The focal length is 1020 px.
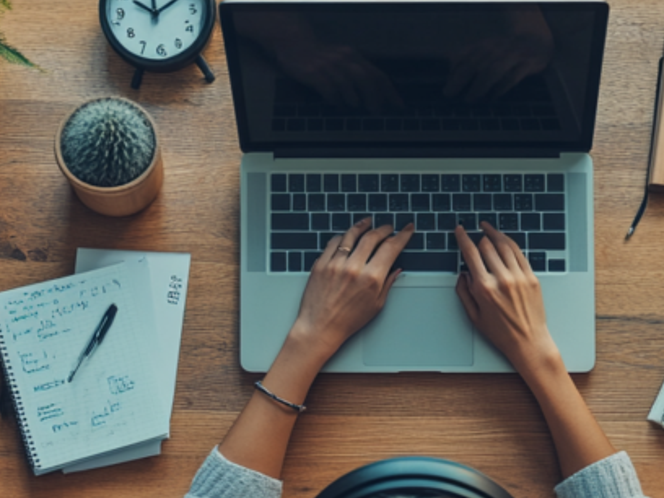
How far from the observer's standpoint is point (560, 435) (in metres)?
1.12

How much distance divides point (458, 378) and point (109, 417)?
15.6 inches

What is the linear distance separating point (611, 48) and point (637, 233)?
0.76ft

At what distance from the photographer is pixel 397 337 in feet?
3.86

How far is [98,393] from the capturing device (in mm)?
1185

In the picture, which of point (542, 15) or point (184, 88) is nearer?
point (542, 15)

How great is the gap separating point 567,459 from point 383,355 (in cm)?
24

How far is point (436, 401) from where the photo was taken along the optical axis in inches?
46.0

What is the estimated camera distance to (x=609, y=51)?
1.22m

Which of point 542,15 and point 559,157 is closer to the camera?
point 542,15

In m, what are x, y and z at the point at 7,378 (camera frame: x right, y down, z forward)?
(-0.36, 0.15, 1.19)

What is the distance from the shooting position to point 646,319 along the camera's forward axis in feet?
3.84

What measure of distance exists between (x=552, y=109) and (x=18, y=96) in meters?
0.64

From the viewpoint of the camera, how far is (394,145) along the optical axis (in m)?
1.18

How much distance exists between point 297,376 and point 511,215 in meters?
0.31

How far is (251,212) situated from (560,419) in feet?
1.39

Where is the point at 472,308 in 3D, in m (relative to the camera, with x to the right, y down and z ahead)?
(0.16, 0.07, 1.16)

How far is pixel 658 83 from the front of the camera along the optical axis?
3.96 feet

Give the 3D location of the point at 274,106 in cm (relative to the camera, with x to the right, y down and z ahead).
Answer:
(-6, -16, 113)

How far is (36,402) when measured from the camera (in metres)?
1.18
